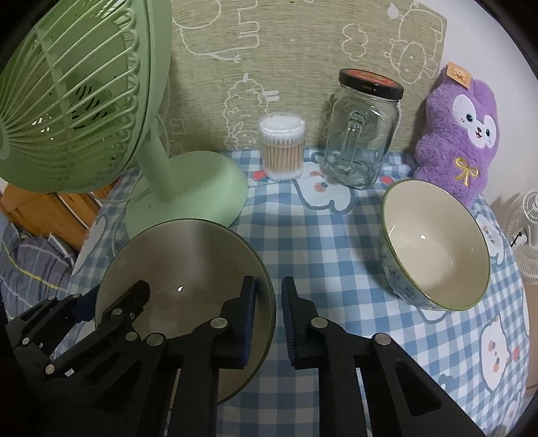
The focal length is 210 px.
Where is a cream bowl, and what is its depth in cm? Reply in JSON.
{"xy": [437, 248], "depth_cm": 16.1}
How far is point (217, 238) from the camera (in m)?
0.143
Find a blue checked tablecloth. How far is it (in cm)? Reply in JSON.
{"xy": [323, 241], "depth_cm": 20.5}
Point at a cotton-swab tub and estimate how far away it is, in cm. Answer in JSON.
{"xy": [282, 148], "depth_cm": 21.9}
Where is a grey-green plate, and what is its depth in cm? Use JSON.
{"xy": [181, 259], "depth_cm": 15.5}
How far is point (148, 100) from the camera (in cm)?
7.2
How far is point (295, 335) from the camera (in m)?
0.072
